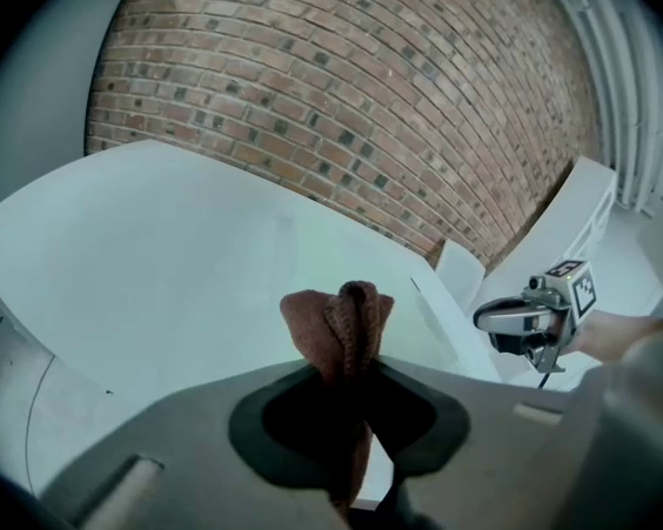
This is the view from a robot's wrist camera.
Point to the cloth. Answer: (339, 326)
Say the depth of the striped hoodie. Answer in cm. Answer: This photo doesn't show any striped hoodie.
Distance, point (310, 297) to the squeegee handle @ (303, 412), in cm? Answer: I can't find the squeegee handle in this picture.
